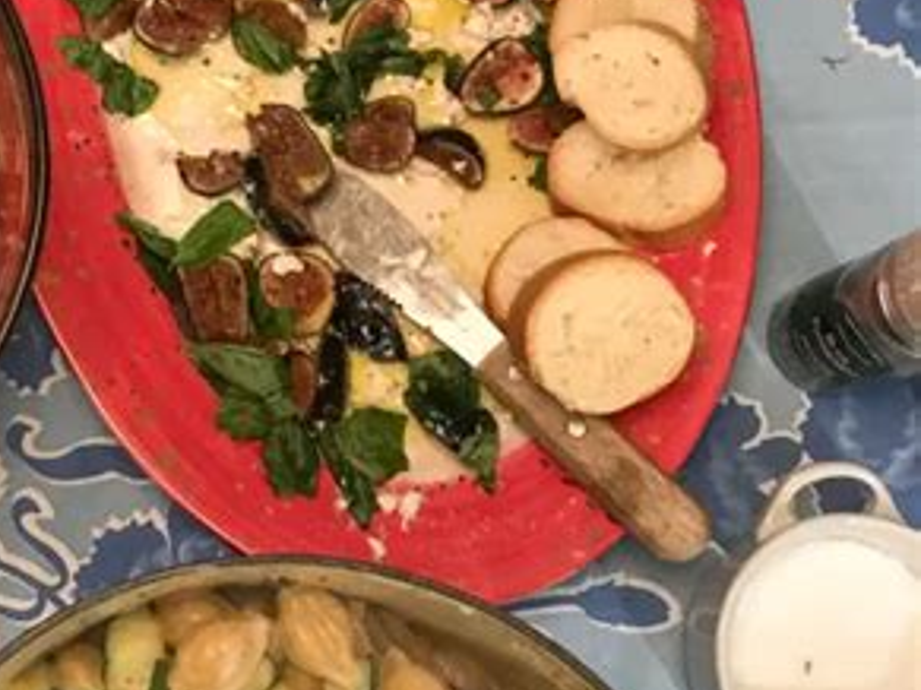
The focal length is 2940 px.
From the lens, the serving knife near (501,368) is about 1084 millimeters away.
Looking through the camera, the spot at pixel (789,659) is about 1086 millimeters away.
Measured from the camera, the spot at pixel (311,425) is 1084 millimeters away.
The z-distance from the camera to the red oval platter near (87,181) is 1105 millimeters.
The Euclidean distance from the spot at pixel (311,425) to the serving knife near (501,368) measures 73 millimeters.
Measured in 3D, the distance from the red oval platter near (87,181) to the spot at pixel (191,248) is 49 millimeters.
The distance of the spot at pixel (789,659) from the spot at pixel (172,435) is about 243 millimeters.
